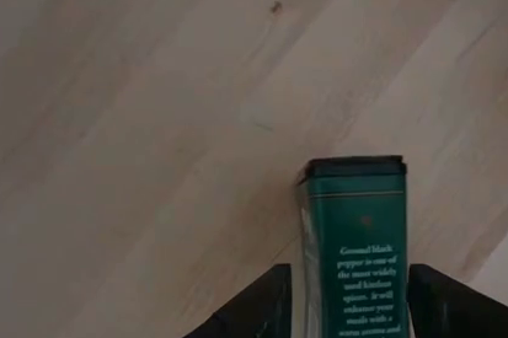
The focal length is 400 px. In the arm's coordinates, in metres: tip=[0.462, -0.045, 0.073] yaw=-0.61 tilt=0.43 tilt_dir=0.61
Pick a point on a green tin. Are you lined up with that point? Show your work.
Green tin: pixel (358, 296)
Where the gripper would land: (349, 280)
Gap right in the picture: about 0.003 m
Gap up in the picture: about -0.004 m
Picture right, in the arm's axes = (cos(yaw), sin(yaw)) = (cos(-0.61), sin(-0.61)) = (0.820, -0.573)
Picture up, in the arm's axes = (-sin(yaw), cos(yaw)) = (0.573, 0.820)
Move = gap right * picture right + gap up * picture up = 0.003 * (0.820, -0.573) + (-0.004) * (0.573, 0.820) = (0.000, -0.005) m
Goal = tip + move = (0.462, -0.045) + (0.000, -0.005) = (0.462, -0.050) m
Length of the move = sqrt(0.000^2 + (-0.005)^2) = 0.005 m
Lined up (within 0.02 m)? 0.005 < 0.02, so yes
